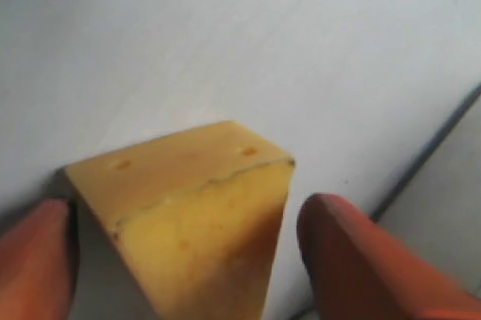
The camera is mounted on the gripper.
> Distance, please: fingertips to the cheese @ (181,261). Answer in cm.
1.3 cm
